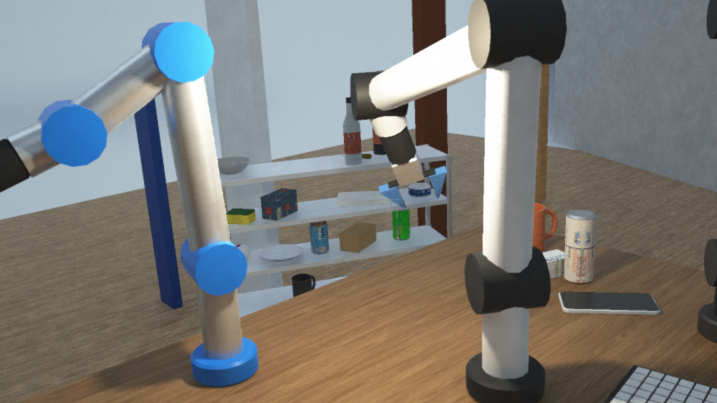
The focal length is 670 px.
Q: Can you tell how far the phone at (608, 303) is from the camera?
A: Somewhere near 1.163 metres.
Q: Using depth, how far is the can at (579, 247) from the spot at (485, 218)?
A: roughly 0.464 metres
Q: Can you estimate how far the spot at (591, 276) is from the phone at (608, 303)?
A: About 0.108 metres, straight-line.
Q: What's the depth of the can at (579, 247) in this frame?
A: 1.243 metres or so.
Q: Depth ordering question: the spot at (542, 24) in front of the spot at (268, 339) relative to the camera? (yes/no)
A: yes
